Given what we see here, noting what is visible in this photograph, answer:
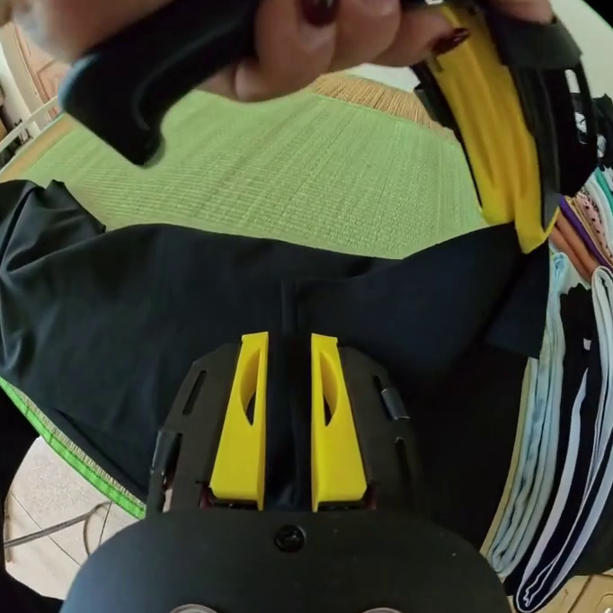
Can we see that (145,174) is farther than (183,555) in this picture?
Yes

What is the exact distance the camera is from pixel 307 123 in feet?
1.35

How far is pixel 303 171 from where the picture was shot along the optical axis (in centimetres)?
33.6

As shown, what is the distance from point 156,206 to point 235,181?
0.10 metres

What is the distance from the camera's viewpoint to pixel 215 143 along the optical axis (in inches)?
13.78

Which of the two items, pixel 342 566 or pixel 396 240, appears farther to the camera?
pixel 396 240

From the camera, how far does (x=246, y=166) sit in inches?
12.85

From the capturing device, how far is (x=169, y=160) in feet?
1.05

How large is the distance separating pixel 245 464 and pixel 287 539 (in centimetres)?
2.4

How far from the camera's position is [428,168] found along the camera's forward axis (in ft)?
1.31

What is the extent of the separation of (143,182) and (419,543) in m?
0.43

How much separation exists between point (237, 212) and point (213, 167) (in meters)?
0.11

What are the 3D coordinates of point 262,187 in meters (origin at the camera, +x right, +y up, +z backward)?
(-0.054, 0.155, -0.309)

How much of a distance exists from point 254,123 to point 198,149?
125 millimetres

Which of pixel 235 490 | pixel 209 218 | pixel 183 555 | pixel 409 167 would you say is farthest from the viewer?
pixel 409 167

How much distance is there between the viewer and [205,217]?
0.28 metres

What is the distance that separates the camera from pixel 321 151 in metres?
0.37

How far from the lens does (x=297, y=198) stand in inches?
12.06

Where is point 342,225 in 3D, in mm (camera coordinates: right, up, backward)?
(43, 97, -295)

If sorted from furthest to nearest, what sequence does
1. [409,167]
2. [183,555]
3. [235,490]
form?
[409,167], [235,490], [183,555]

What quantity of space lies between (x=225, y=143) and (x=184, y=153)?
65mm

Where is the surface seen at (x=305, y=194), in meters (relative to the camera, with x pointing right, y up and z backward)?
(-0.001, 0.144, -0.312)

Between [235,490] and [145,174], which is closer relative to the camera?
[235,490]
